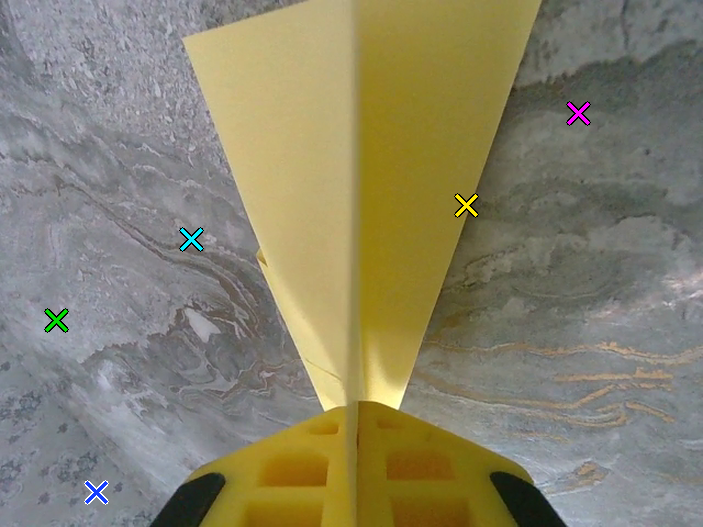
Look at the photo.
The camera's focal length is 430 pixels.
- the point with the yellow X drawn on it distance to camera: 0.09 meters
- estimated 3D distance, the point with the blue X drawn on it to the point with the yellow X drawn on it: 0.70 meters
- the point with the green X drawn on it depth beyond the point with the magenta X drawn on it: 0.26 meters
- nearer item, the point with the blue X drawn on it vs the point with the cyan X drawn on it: The point with the cyan X drawn on it
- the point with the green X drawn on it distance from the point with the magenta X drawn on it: 0.38 meters
